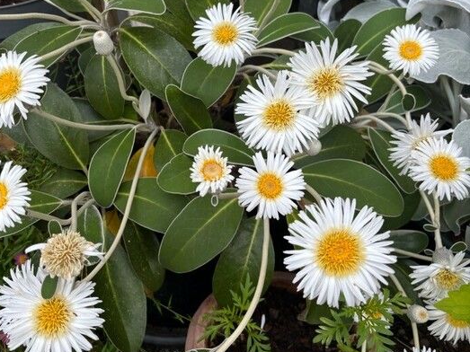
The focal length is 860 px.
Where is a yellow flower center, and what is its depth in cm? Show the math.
Pixel: (340, 252)
Edges: (324, 272), (355, 233)
Apparent size = √((355 - 324)² + (272 - 233)²) = 50 px
Actual size ≈ 2.8 cm
Distance = focal length · actual size / apparent size = 860 · 2.8 / 50 = 48.2 cm
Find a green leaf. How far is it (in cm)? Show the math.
Pixel: (355, 185)
Edges: (304, 167), (403, 202)
Apparent size = √((403 - 304)² + (202 - 167)²) = 105 px
Actual size ≈ 7.2 cm
Distance = focal length · actual size / apparent size = 860 · 7.2 / 105 = 59.0 cm
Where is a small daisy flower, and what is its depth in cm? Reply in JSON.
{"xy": [48, 317], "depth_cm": 48.6}
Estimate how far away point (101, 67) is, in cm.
66.1
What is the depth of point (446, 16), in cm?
75.7
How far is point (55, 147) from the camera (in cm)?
64.6
